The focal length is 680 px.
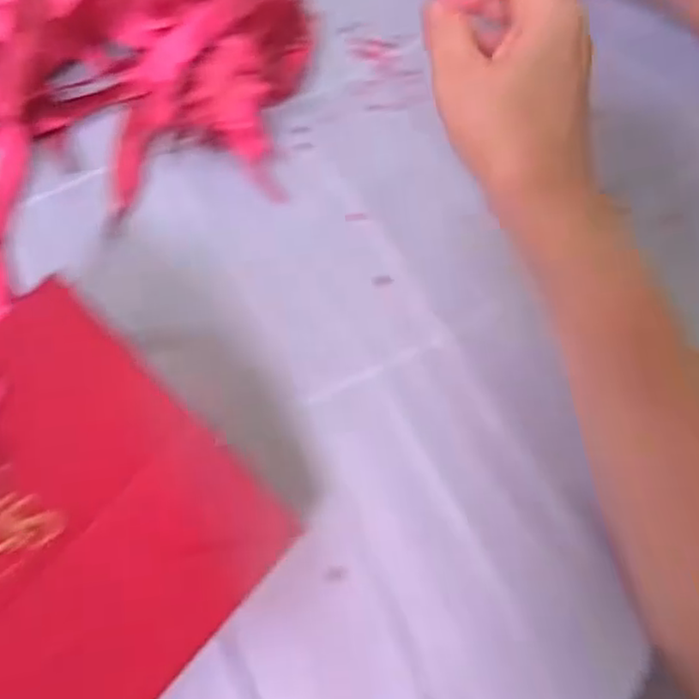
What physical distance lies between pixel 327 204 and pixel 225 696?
23.6 cm

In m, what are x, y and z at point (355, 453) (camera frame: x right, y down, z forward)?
(0.000, 0.044, 0.318)

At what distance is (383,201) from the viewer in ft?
1.248

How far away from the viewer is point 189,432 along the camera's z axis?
0.243 meters

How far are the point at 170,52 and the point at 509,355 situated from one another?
259 mm

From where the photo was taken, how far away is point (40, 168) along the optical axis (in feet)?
1.133

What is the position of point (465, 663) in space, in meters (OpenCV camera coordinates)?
(0.041, 0.118, 0.295)

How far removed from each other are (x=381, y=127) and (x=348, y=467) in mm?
203

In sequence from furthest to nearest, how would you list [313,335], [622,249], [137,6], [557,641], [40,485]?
[137,6], [313,335], [557,641], [622,249], [40,485]

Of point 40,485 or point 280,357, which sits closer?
point 40,485

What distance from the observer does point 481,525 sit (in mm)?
319

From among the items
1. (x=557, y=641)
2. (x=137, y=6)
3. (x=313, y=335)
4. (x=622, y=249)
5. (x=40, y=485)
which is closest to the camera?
(x=40, y=485)

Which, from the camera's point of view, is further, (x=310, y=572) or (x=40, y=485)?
(x=310, y=572)

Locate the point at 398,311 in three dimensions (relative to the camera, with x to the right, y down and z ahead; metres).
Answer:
(0.023, -0.021, 0.353)

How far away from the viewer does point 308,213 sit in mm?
370

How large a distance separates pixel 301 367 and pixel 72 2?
262mm

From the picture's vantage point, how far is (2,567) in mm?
221

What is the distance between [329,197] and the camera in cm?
37.7

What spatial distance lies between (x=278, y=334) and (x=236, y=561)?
0.114m

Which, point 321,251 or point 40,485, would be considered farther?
point 321,251

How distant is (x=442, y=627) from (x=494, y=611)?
0.023 m

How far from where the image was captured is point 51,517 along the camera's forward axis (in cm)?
22.8

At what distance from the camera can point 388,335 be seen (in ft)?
1.132
